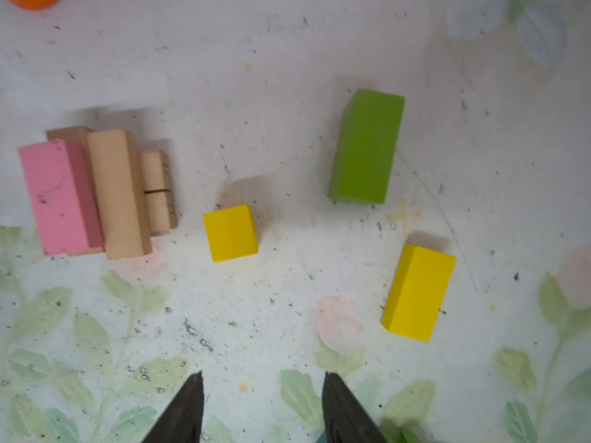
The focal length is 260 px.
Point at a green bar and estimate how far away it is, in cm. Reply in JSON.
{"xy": [373, 113], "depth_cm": 15.3}
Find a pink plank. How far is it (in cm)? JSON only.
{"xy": [53, 160], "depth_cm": 14.7}
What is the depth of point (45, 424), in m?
0.210
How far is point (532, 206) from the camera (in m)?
0.186
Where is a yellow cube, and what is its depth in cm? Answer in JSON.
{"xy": [426, 265], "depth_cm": 17.5}
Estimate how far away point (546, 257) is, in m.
0.190
